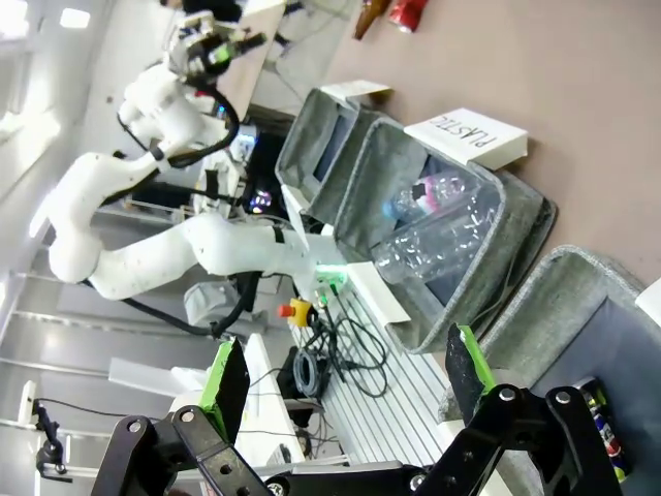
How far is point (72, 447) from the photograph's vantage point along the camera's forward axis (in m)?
2.10

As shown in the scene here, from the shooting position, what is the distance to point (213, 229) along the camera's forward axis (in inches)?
31.06

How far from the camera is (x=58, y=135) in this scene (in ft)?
10.85

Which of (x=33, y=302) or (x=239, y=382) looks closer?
(x=239, y=382)

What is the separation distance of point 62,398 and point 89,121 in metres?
3.67

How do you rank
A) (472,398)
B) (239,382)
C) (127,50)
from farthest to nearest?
(127,50)
(239,382)
(472,398)

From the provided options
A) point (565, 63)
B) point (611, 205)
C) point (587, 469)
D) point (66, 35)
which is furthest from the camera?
point (66, 35)

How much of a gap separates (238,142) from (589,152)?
1.76 meters

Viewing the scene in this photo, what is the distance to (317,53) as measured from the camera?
2.11 metres

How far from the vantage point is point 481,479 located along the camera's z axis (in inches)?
2.84

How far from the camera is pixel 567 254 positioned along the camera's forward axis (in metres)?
0.28

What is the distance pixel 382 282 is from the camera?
535 mm

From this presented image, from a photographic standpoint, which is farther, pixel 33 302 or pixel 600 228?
pixel 33 302

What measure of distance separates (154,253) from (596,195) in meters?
0.78

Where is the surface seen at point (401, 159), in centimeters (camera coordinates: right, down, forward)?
(11.0, -15.1, 57.5)

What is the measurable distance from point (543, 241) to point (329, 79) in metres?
0.74

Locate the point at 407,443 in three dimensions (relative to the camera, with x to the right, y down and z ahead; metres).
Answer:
(0.156, 0.384, 0.696)

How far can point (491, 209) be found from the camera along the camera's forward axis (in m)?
0.40

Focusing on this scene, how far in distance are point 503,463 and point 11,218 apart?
3.89 metres

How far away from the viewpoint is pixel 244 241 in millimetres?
833

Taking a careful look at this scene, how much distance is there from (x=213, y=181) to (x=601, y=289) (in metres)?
1.97

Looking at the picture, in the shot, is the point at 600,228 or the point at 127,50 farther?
the point at 127,50

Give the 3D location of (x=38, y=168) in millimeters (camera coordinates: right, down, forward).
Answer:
(-3019, -895, 2998)
